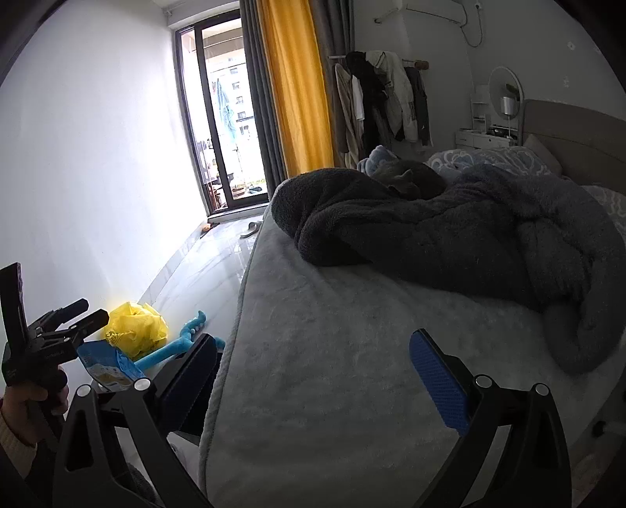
1. Which is farther out, the point at (324, 460) or the point at (227, 76)?
The point at (227, 76)
2. Identify the one closer to the camera: the point at (131, 367) or the point at (461, 99).
The point at (131, 367)
3. How much distance separates the camera from the point at (172, 261)?
61.6 in
4. Can you measure the point at (324, 460) to the point at (172, 261)?
69.2 in
5. Distance from the point at (439, 433) to the point at (131, 367)?
35.0 in
6. camera to the point at (439, 433) distance pls
6.5 in
7. Looking at this photo, what's the depth of the point at (459, 301)?
13.2 in
